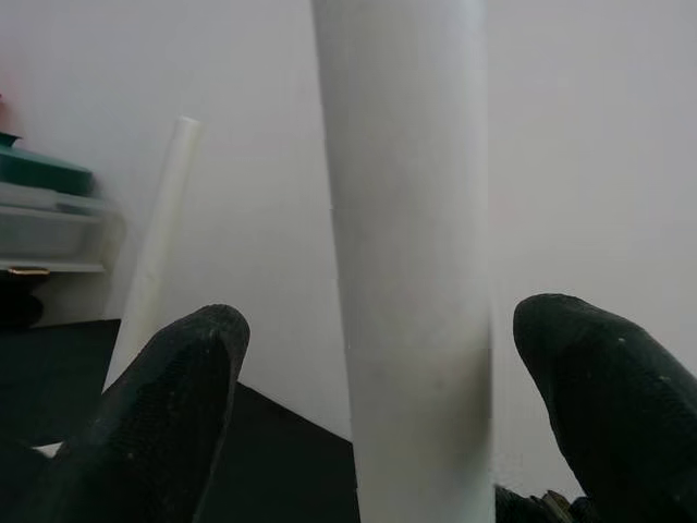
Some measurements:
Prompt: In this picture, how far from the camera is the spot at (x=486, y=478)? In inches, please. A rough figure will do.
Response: 4in

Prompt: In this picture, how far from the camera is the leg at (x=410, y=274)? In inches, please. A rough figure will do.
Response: 3in

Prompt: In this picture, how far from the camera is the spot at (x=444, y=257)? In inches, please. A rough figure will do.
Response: 3in

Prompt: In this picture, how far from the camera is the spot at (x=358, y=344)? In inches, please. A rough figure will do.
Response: 4in

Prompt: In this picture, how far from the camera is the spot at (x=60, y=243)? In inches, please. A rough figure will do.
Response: 32in

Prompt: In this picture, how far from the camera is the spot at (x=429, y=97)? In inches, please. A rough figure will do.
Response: 3in

